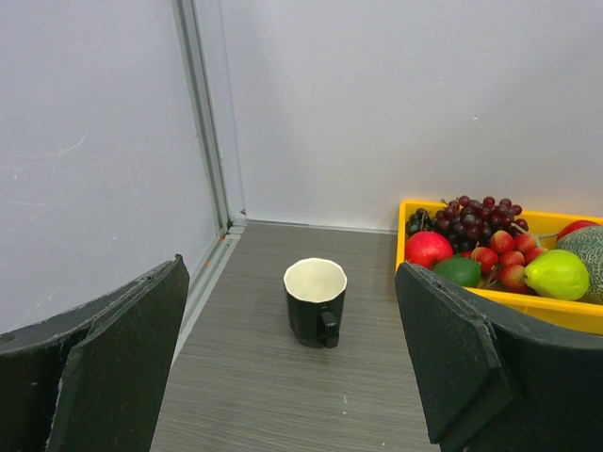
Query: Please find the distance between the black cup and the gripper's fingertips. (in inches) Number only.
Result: 15.0
